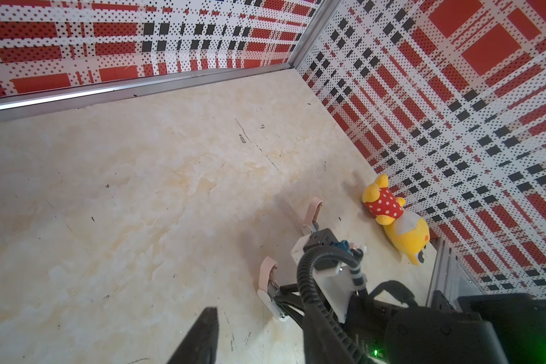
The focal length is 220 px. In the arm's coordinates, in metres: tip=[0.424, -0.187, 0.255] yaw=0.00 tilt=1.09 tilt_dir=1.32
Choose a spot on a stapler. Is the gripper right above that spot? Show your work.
Stapler: pixel (267, 276)
Spot straight below the gripper: (174, 338)
Offset right in the image ≈ 0.119 m
Offset up in the image ≈ 0.075 m
Image right, in the arm's axes = (cos(yaw), sin(yaw)) = (cos(0.00), sin(0.00)) = (1.000, 0.000)
Image up, in the arm's axes = (-sin(yaw), cos(yaw)) = (0.000, 1.000)
Move = offset right × image right + offset up × image up = 0.119 × (1.000, 0.000) + 0.075 × (0.000, 1.000) = (0.119, 0.075) m
New position = tip + move = (0.424, -0.187) + (0.119, 0.075) = (0.543, -0.112) m
Distance to move = √(0.119² + 0.075²) = 0.141 m
Lined up (within 0.02 m)? 0.141 ≥ 0.02, so no
